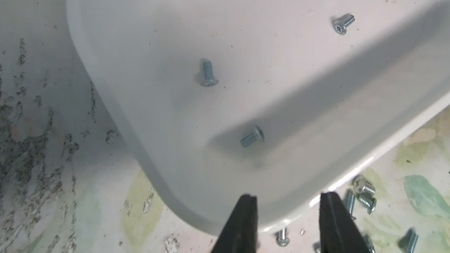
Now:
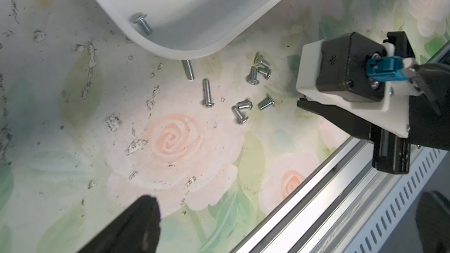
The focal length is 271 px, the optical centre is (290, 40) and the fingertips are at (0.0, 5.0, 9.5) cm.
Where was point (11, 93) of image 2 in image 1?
[81, 199]
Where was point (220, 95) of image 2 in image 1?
[300, 226]
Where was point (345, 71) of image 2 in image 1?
out of view
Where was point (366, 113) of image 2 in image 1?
out of view
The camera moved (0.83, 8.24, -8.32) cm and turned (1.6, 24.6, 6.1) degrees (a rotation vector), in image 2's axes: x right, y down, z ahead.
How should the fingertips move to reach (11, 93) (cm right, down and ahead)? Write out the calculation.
Match in image 1: (81, 199)
Lens distortion: small
With the camera's turn undone = (81, 199) rotated by (-1.6, -24.6, -6.1) degrees = (-195, 368)
Shift in y = 368 − 93 = 275 px
Pixels from centre = 368 − 40 = 328 px
Depth = (focal length × move down − pixels from centre × move ahead) ÷ shift = (271 × 8.24 − 328 × (-8.32)) ÷ 275 = (2233.04 − (-2728.96)) ÷ 275 = 4962 ÷ 275 = 18.0 cm
Right of the camera ≈ -18.5 cm
Down from the camera ≈ 3.2 cm
Offset = (right, down, depth) − fingertips = (-18.5, 3.2, 18.0) − (0.0, 5.0, 9.5) = (-18.5, -1.8, 8.5) cm
Between the fingers? no
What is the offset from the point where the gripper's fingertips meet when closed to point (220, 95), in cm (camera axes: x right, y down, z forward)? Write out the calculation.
Match in image 1: (300, 226)
Lens distortion: small
With the camera's turn undone = (300, 226) rotated by (-1.6, -24.6, -6.1) degrees = (200, 254)
Shift in y = 254 − 95 = 159 px
Pixels from centre = 254 − 40 = 214 px
Depth = (focal length × move down − pixels from centre × move ahead) ÷ shift = (271 × 8.24 − 214 × (-8.32)) ÷ 159 = (2233.04 − (-1780.48)) ÷ 159 = 4013.52 ÷ 159 = 25.2 cm
Right of the camera ≈ -6.5 cm
Down from the camera ≈ 4.8 cm
Offset = (right, down, depth) − fingertips = (-6.5, 4.8, 25.2) − (0.0, 5.0, 9.5) = (-6.5, -0.2, 15.7) cm
Between the fingers? no
